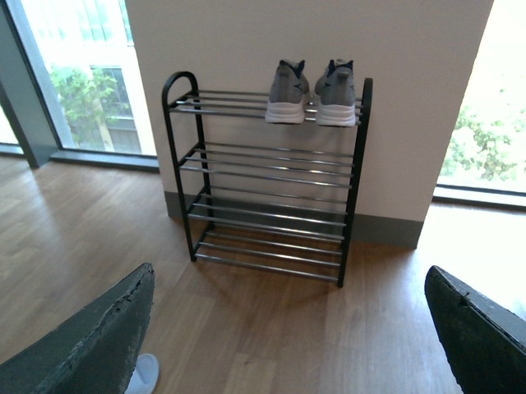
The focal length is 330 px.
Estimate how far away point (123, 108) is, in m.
1.599
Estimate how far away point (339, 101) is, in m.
0.663
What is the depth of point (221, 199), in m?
1.194
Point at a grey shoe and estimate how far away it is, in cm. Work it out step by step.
Location: (288, 98)
Edge pixels: (283, 123), (292, 64)
Size in the image = sqrt((292 - 283)^2 + (123 - 64)^2) = 60 px
True size ≈ 12.9 cm
Distance from the camera = focal length * true size / size in the image = 330 * 12.9 / 60 = 71.0 cm
